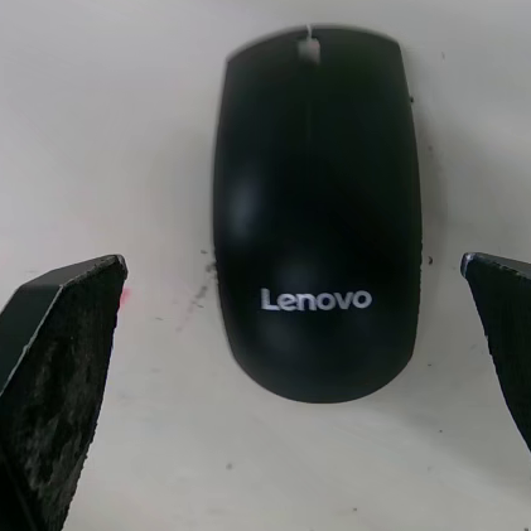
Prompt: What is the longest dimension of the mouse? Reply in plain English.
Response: I'd put the mouse at 4.4 inches.

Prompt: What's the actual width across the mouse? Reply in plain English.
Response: 2.2 inches

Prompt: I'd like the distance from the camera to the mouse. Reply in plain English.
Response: 5.0 inches, roughly.

